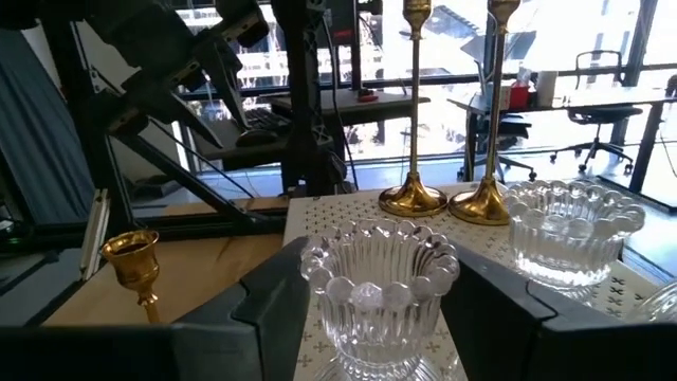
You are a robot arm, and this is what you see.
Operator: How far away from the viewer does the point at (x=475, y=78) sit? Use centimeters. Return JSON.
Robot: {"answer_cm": 359}
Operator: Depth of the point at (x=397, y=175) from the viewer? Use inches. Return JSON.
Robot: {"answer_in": 130}
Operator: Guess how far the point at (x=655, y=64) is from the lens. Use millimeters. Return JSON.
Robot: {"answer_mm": 3554}
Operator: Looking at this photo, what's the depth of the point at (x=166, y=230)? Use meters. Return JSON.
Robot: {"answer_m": 0.62}
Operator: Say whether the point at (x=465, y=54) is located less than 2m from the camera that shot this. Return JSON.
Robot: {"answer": false}
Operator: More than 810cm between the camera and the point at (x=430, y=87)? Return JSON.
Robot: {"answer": false}
